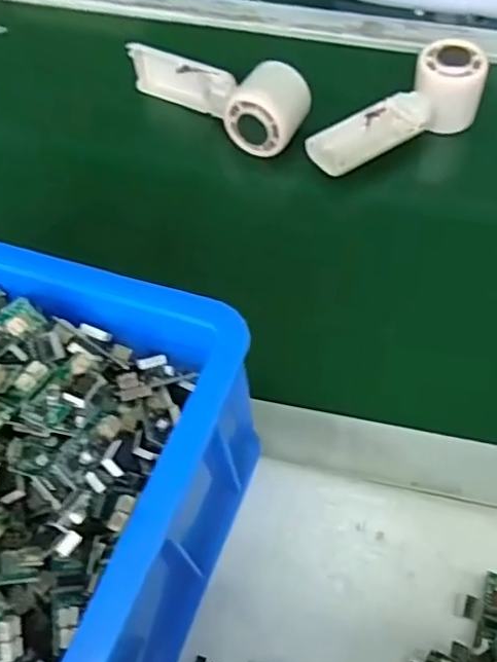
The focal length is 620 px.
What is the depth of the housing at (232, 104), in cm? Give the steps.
Opposite edges: (127, 44), (292, 139)
Physical size: about 16.1 cm
Size in the image = sqrt((292 - 127)^2 + (139 - 44)^2) = 190 px
Depth = focal length * physical size / size in the image = 620 * 16.1 / 190 = 52.5 cm
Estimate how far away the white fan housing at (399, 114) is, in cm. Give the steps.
Opposite edges: (326, 175), (483, 52)
Physical size: about 16.4 cm
Size in the image = sqrt((483 - 326)^2 + (175 - 52)^2) = 199 px
Depth = focal length * physical size / size in the image = 620 * 16.4 / 199 = 51.1 cm
